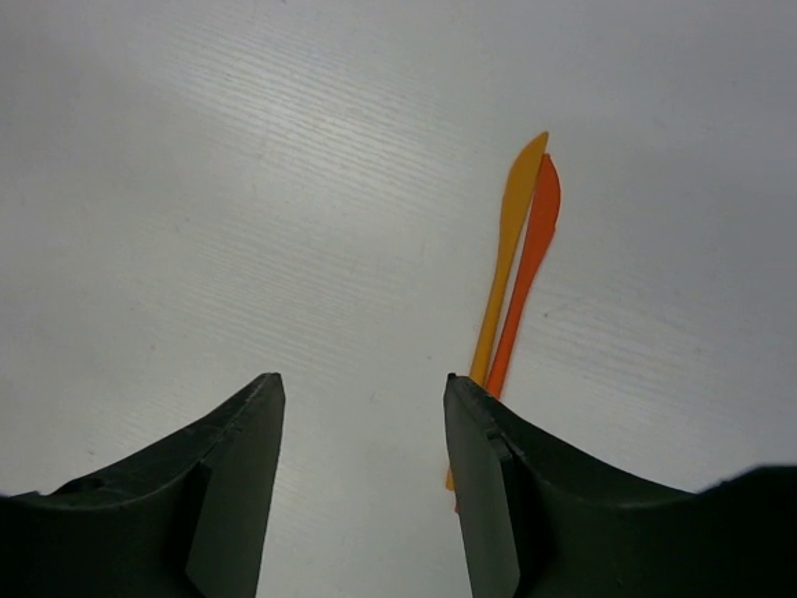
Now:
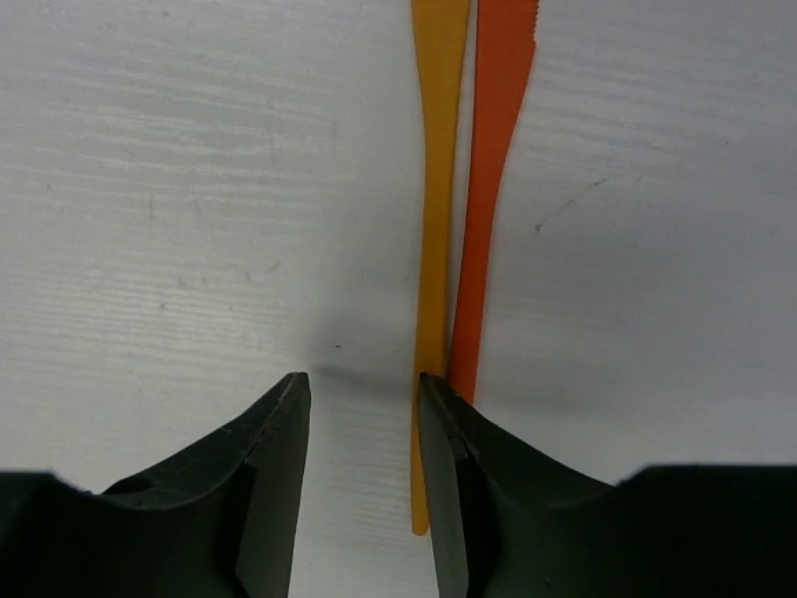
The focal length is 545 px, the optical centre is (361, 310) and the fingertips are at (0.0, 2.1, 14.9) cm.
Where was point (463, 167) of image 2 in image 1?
[512, 277]
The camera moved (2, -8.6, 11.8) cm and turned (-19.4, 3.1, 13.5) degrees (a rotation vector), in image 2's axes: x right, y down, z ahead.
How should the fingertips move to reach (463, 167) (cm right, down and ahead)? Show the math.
Same point in image 1: (512, 277)
Lens distortion: small
Corrected for the turn = (512, 277) rotated by (19.4, -3.1, -13.5) degrees = (458, 49)
Parallax in y = 49 - 167 = -118 px
Pixels from centre = 49 - 310 = -261 px
Depth = (focal length × move down - pixels from centre × move ahead) / parallax = (545 × (-8.6) - (-261) × 11.8) / (-118) = (-4687 - (-3079.8)) / (-118) = -1607.2 / (-118) = 13.6 cm
Right of the camera = (x - centre x) × depth / focal length = (463 - 361) × 13.6 / 545 = 2.5 cm
Down from the camera = (y - centre y) × depth / focal length = (167 - 310) × 13.6 / 545 = -3.6 cm
From the fingertips = (right, down, depth) - fingertips = (2.5, -3.6, 13.6) - (0.0, 2.1, 14.9) = (2.5, -5.7, -1.3) cm
Would the fingertips close on that exact spot? no
